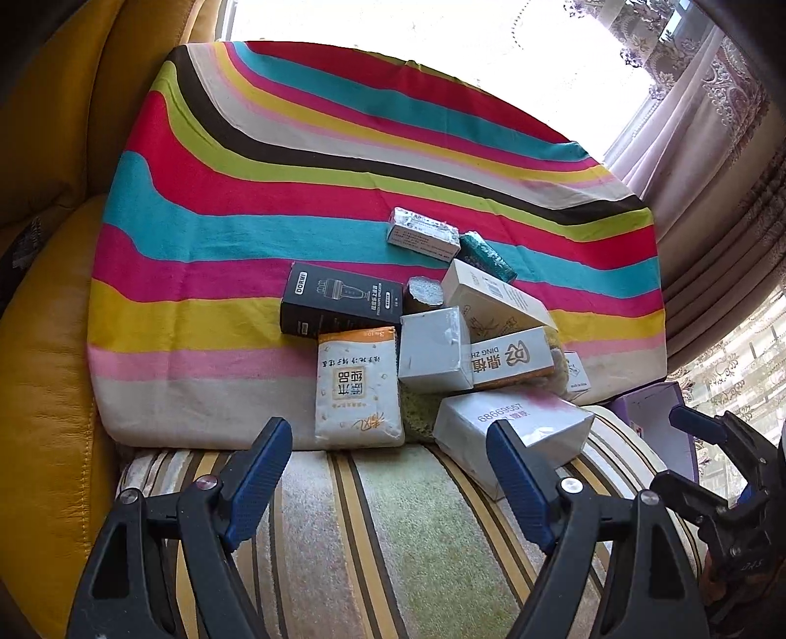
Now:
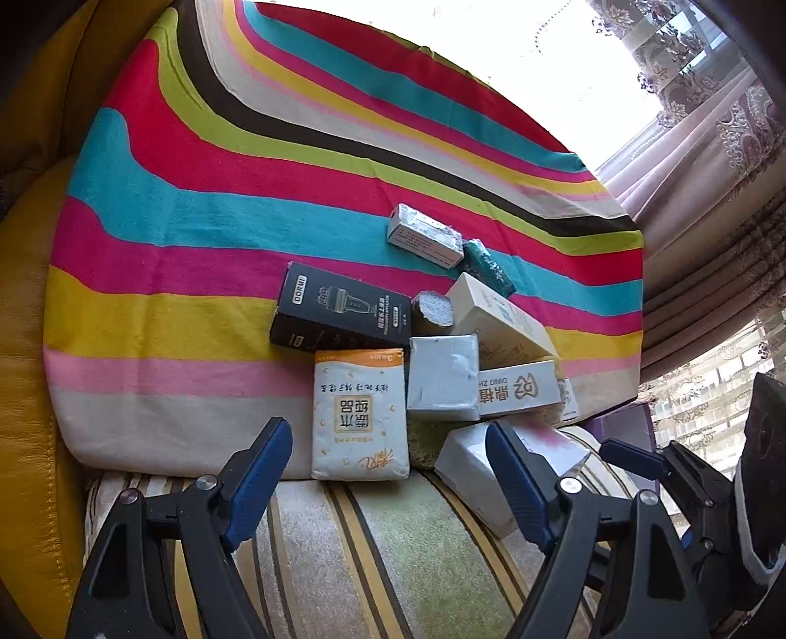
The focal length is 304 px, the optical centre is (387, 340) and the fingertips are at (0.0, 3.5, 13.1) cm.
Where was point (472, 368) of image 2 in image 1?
[455, 335]
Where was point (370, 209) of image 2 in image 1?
[370, 216]
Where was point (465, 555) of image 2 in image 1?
[457, 515]
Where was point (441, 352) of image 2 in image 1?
[427, 324]
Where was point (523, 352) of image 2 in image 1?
[517, 325]
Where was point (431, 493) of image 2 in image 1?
[429, 460]
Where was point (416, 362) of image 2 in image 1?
[406, 336]
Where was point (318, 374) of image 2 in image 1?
[320, 353]
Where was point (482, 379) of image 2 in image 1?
[474, 350]
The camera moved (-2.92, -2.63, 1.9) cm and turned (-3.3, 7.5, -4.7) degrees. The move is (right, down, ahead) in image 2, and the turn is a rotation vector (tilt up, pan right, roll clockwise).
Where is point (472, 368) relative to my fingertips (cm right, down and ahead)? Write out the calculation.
In image 1: (455, 335)
Lens distortion: small
With the camera's turn undone = (455, 335) rotated by (3.3, -7.5, 4.7) degrees = (415, 322)
Disparity in x = 415 − 472 = -57 px
Pixels from centre = 415 − 387 = 28 px
Depth = (focal length × move right − pixels from centre × move ahead) ÷ disparity = (304 × (-2.92) − 28 × 1.9) ÷ (-57) = (-887.68 − 53.2) ÷ (-57) = -940.88 ÷ (-57) = 16.5 cm
Right of the camera ≈ 4.8 cm
Down from the camera ≈ 1.6 cm
Offset = (right, down, depth) − fingertips = (4.8, 1.6, 16.5) − (0.0, 3.5, 13.1) = (4.8, -1.9, 3.4) cm
Between the fingers? no
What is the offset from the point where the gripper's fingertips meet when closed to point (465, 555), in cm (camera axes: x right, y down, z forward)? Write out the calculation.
In image 1: (457, 515)
Lens distortion: too large to triangulate
Depth by eye ≈ 12.2 cm
Right of the camera ≈ 4.0 cm
Down from the camera ≈ 10.9 cm
Offset = (right, down, depth) − fingertips = (4.0, 10.9, 12.2) − (0.0, 3.5, 13.1) = (4.0, 7.4, -0.9) cm
Between the fingers? no
